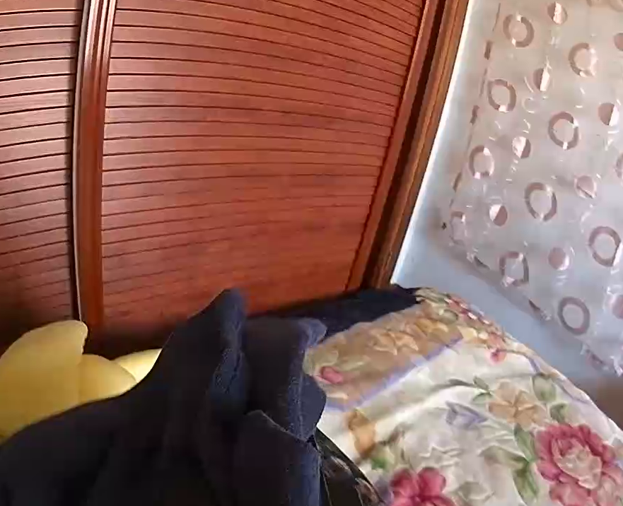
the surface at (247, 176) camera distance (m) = 0.87
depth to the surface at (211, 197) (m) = 0.84
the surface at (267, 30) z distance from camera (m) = 0.75
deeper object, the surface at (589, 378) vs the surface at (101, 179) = surface at (589, 378)
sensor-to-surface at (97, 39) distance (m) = 0.56
